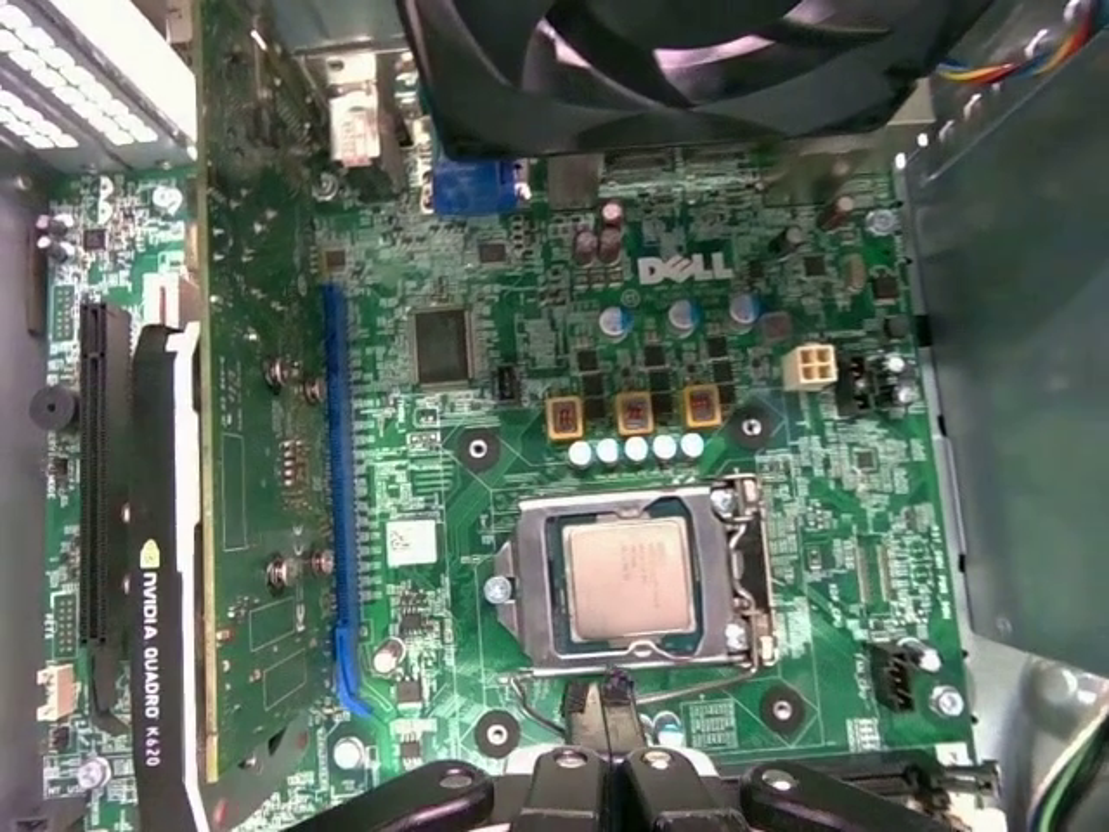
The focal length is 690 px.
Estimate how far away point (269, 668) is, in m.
0.13
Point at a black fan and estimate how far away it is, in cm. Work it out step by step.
Pixel: (525, 77)
Edge pixels: (423, 78), (917, 78)
Size in the image = 917 - 423 = 494 px
True size ~ 9.2 cm
Distance = focal length * true size / size in the image = 690 * 9.2 / 494 = 12.9 cm
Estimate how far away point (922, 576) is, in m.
0.18
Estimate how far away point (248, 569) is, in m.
0.13
